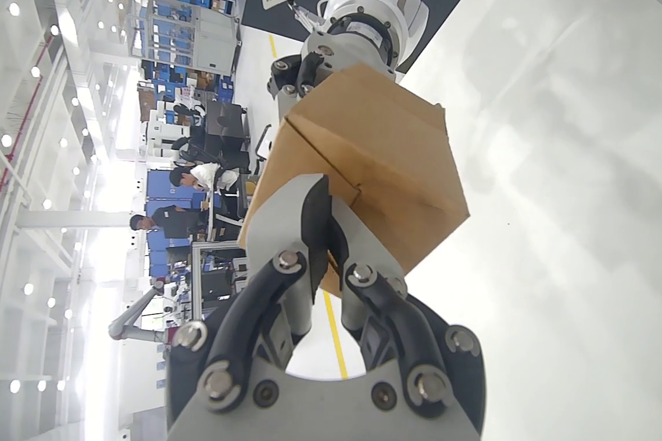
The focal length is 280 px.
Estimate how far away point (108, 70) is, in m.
5.963
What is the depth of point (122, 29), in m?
5.613
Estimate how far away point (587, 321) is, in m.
0.289
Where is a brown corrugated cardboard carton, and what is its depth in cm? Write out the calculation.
Location: (381, 146)
Edge pixels: (277, 134), (463, 194)
Size in the image = sqrt((463 - 277)^2 + (194 - 134)^2) = 195 px
Real size ≈ 8.5 cm
Distance from the camera = focal length * real size / size in the image = 280 * 8.5 / 195 = 12.2 cm
